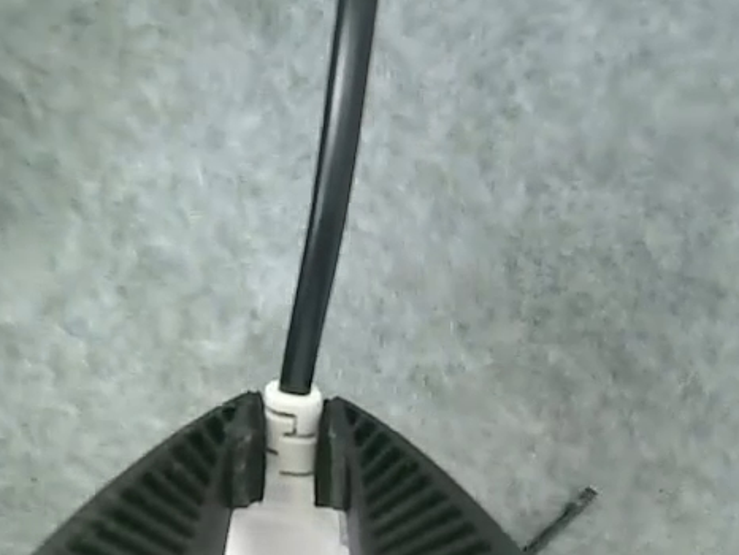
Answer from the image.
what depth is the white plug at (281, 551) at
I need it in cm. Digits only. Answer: 13.6
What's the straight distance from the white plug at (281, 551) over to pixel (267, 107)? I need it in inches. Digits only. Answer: 5.8
